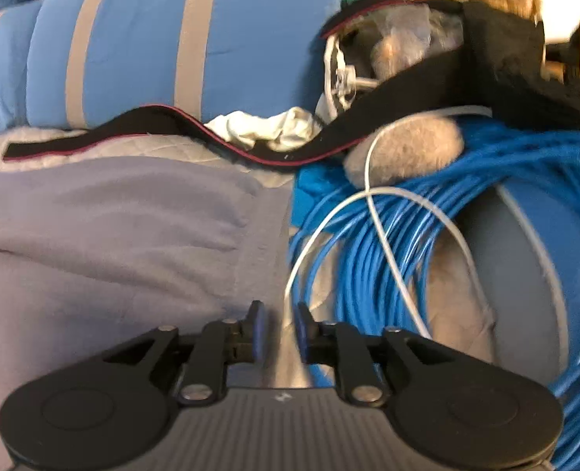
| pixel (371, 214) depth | 25.6 cm |
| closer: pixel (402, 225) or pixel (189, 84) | pixel (402, 225) |
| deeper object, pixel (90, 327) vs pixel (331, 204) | pixel (331, 204) |
